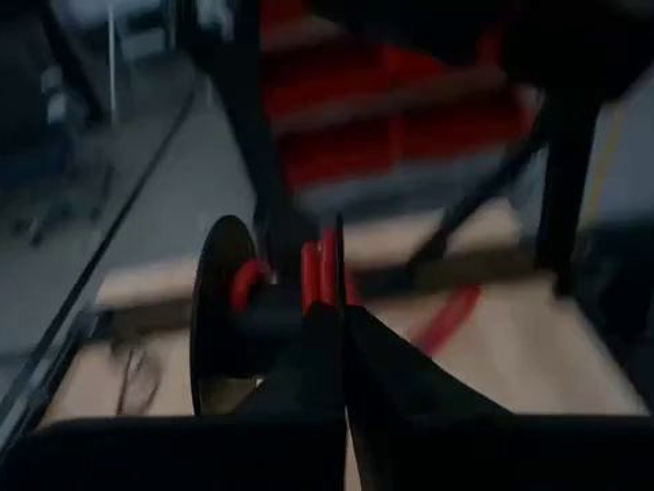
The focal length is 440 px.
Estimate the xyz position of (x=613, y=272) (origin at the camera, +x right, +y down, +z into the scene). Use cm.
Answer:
(38.3, 3.6, 60.7)

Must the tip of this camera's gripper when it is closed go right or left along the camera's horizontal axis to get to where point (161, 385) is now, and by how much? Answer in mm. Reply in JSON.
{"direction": "left", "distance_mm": 229}

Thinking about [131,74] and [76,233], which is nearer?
[76,233]

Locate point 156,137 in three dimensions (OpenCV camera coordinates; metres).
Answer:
(-1.543, -0.976, 3.896)

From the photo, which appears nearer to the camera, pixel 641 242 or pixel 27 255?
pixel 641 242

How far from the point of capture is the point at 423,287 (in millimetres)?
630

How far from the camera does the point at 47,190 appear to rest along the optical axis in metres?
3.123

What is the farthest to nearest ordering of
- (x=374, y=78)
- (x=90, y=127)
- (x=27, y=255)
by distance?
1. (x=90, y=127)
2. (x=27, y=255)
3. (x=374, y=78)

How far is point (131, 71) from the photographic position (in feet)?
15.130

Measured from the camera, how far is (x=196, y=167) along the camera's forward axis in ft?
10.315

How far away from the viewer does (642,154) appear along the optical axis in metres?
2.176

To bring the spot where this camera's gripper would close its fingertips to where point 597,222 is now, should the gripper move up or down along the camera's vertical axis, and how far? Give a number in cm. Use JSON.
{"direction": "up", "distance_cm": 5.2}

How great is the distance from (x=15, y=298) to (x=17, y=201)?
4.757 ft

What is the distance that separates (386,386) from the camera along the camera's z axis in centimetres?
6.8

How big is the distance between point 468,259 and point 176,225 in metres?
2.159

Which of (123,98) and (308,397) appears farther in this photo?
(123,98)

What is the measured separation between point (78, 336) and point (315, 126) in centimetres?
154.8

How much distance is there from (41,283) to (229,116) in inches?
92.93

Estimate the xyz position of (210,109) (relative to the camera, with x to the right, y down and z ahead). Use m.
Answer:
(-1.138, -1.321, 4.247)

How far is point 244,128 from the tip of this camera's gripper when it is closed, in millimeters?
424

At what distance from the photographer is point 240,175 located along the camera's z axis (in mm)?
2908

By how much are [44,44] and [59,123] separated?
2.268 feet

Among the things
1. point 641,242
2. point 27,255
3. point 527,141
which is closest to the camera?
point 527,141

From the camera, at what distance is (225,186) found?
9.210 ft

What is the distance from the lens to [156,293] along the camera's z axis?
72.2cm

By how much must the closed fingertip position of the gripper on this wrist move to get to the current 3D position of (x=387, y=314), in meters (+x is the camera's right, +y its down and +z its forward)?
(0.078, 0.075, 0.503)

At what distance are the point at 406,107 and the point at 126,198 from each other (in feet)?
6.593
